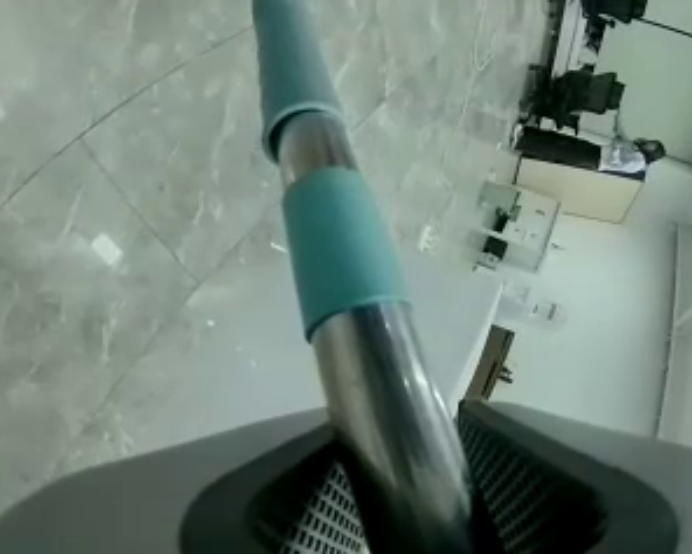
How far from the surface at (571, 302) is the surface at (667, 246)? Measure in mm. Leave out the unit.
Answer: 2049
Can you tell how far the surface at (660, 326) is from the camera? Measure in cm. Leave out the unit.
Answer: 344.6
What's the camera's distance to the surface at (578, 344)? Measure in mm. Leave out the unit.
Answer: 3667
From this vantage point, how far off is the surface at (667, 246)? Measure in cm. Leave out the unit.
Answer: 392.7
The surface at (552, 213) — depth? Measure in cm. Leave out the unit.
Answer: 441.9
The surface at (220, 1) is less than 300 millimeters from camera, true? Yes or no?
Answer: no
